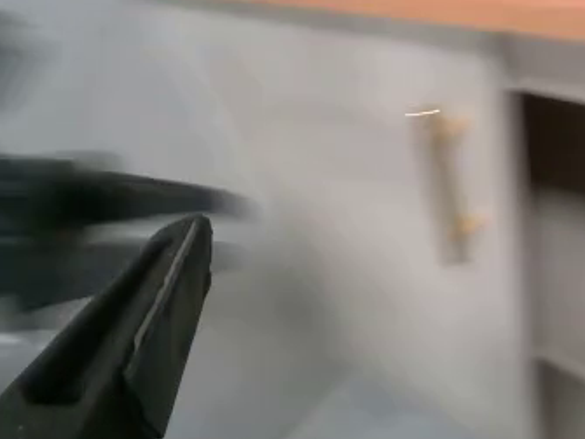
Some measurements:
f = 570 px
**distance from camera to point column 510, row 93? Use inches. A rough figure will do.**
14

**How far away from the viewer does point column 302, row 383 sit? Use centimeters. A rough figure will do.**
101

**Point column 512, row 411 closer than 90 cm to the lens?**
yes

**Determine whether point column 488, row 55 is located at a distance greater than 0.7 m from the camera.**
no

